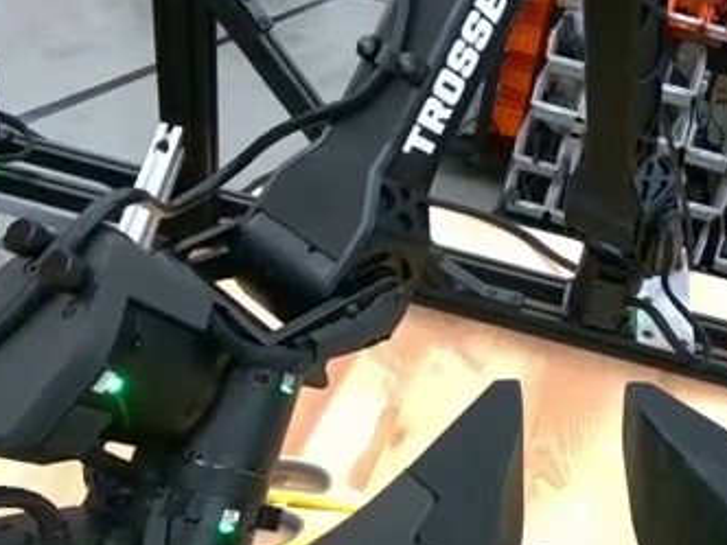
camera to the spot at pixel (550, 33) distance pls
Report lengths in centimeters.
Approximately 202.2 cm.
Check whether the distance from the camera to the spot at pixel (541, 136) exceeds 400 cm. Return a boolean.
False
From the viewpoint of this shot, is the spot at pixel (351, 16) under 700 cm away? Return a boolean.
True
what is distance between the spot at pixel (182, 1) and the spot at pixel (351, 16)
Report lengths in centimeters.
Somewhere around 405.0 cm.
